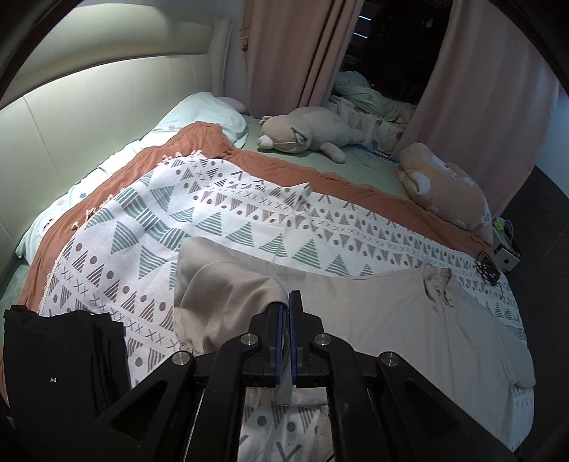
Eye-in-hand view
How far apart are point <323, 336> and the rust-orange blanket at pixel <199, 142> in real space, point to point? Close to 0.741 metres.
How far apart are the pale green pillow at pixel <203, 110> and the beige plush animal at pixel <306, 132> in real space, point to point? Close to 0.459 metres.
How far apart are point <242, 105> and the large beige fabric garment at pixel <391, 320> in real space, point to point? Close to 1.287 metres.
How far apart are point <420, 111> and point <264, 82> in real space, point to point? Close to 0.944 metres.
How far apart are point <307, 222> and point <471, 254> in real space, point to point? Close to 0.730 metres.
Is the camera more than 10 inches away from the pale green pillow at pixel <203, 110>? yes
